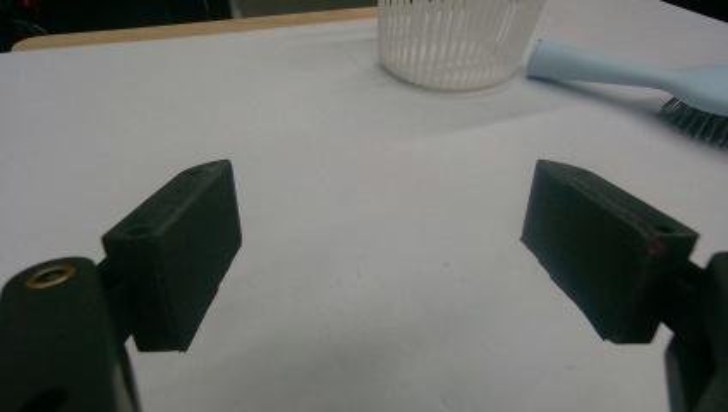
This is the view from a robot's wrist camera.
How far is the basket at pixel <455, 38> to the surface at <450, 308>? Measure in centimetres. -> 20.1 cm
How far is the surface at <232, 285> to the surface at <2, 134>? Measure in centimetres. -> 18.7 cm
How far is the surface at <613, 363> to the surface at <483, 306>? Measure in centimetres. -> 5.3 cm
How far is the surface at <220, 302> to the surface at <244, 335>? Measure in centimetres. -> 1.9 cm
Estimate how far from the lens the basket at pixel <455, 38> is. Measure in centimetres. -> 26.9 cm
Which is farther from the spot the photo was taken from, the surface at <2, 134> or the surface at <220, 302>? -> The surface at <2, 134>
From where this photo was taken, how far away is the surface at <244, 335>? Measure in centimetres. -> 14.2 cm
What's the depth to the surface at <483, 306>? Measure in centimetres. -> 16.0 cm
